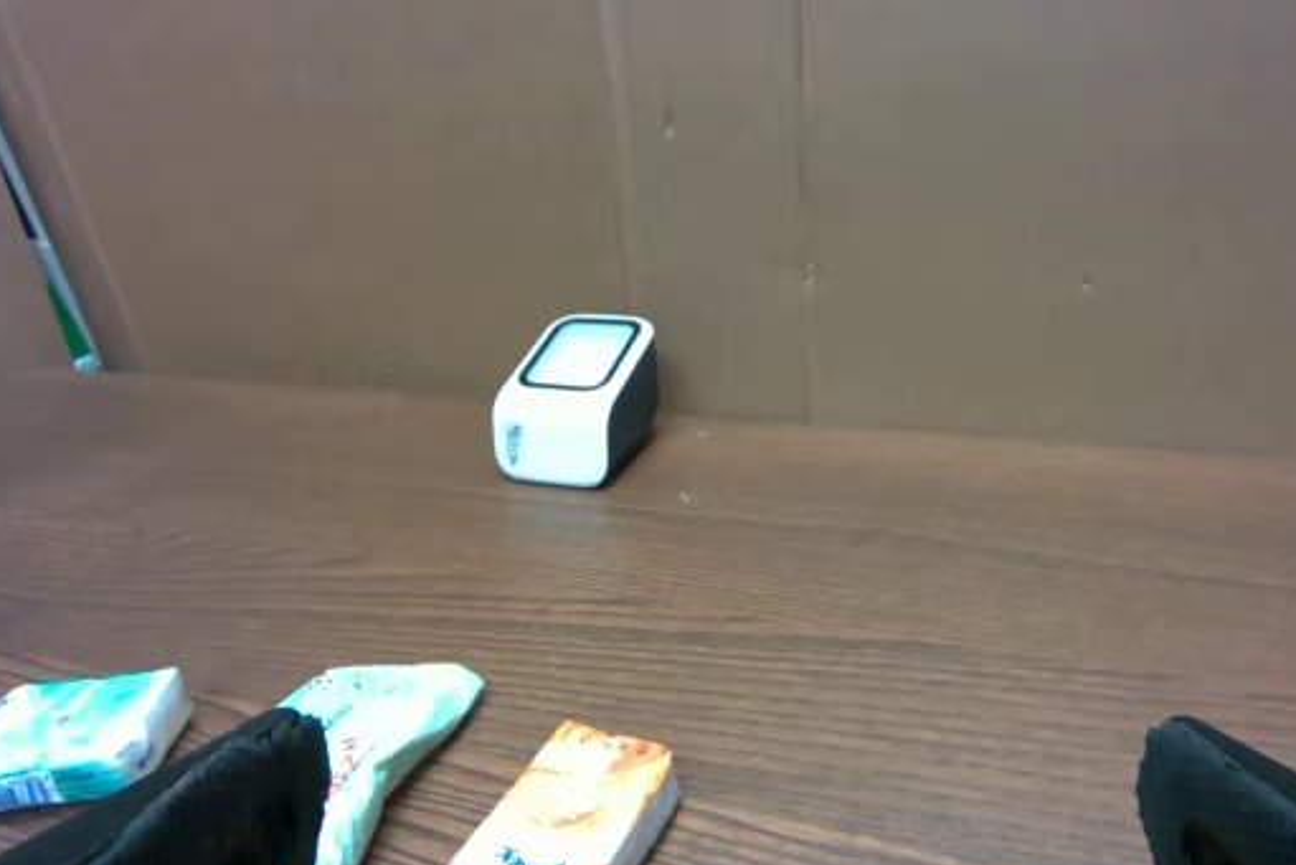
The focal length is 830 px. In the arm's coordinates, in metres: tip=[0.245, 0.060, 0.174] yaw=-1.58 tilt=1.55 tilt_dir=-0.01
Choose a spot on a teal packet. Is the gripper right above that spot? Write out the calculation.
Teal packet: at (67, 739)
Spot straight below the gripper: below the picture
Error right in the picture ≈ -0.285 m
Error up in the picture ≈ 0.175 m
Picture right, in the arm's axes = (cos(yaw), sin(yaw)) = (cos(-1.58), sin(-1.58)) = (-0.009, -1.000)
Picture up, in the arm's axes = (-sin(yaw), cos(yaw)) = (1.000, -0.009)
Move = error right × picture right + error up × picture up = -0.285 × (-0.009, -1.000) + 0.175 × (1.000, -0.009) = (0.178, 0.283) m
New position = tip + move = (0.245, 0.060) + (0.178, 0.283) = (0.423, 0.343) m
Distance to move = √(0.178² + 0.283²) = 0.334 m
Lined up (within 0.02 m)? 0.334 ≥ 0.02, so no
